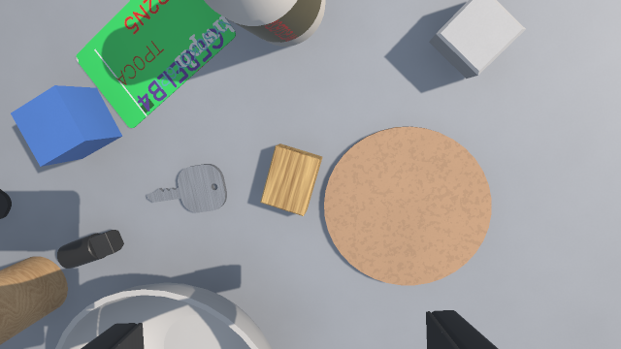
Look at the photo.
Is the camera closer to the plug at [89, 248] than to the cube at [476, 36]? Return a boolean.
false
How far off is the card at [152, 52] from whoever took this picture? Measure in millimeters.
227 mm
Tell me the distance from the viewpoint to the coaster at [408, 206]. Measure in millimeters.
216 mm
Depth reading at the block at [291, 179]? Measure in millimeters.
214 mm
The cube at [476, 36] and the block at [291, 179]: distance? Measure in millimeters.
112 mm
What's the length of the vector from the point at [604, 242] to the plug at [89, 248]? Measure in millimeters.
286 mm
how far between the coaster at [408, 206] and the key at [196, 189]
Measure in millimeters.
121 mm
